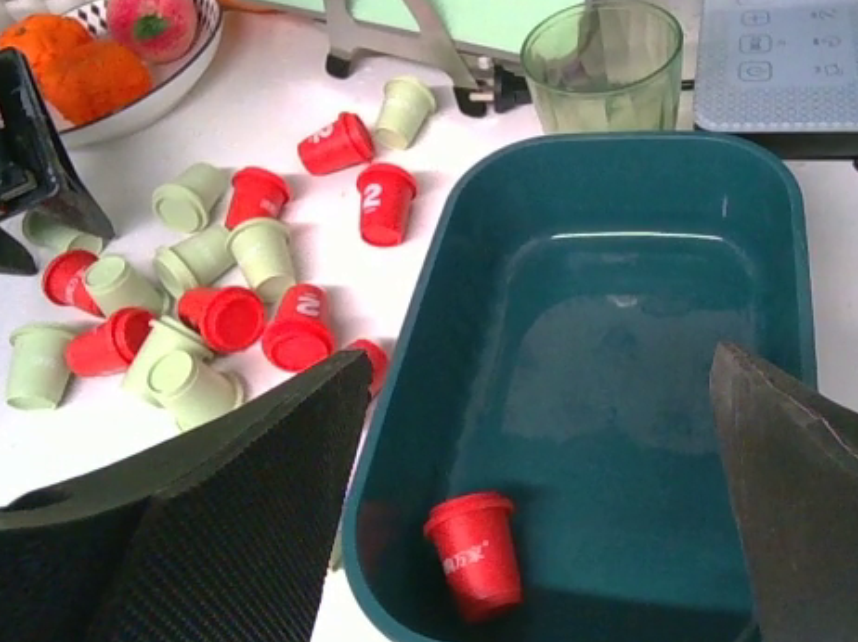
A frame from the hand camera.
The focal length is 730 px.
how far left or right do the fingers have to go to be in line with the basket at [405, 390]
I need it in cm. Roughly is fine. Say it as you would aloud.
five centimetres to the left
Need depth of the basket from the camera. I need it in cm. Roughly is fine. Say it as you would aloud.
thirty centimetres
